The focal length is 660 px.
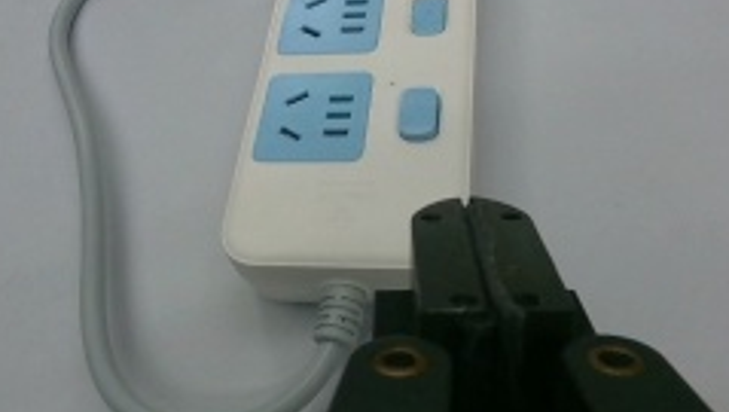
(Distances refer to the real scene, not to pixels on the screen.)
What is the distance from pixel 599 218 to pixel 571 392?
0.146m

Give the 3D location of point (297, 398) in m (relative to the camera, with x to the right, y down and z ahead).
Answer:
(-0.017, 0.050, 0.174)

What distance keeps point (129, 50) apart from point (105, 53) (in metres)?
0.010

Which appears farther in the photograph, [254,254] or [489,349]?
[254,254]

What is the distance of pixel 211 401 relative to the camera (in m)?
0.196

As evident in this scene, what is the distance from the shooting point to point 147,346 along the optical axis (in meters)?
0.209

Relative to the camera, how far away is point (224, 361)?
0.202 meters

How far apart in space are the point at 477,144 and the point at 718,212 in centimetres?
8.0

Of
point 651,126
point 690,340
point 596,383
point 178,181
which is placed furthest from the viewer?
point 178,181

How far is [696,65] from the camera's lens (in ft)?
0.744

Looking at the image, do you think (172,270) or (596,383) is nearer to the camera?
(596,383)

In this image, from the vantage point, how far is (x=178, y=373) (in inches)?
7.98

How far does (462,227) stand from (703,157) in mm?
131

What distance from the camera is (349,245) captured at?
18.1cm

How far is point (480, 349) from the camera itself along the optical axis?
0.081m

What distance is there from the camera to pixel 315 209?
0.188 meters

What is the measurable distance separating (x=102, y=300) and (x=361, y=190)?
0.088m

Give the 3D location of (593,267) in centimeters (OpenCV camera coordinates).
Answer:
(7.0, 1.9, 19.7)

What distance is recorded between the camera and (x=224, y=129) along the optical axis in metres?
0.248

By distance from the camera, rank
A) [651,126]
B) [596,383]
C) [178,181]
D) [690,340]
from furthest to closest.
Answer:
[178,181]
[651,126]
[690,340]
[596,383]

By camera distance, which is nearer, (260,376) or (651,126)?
(260,376)

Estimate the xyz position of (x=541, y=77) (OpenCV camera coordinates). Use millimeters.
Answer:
(64, -46, 236)

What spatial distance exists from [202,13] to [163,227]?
0.102 metres
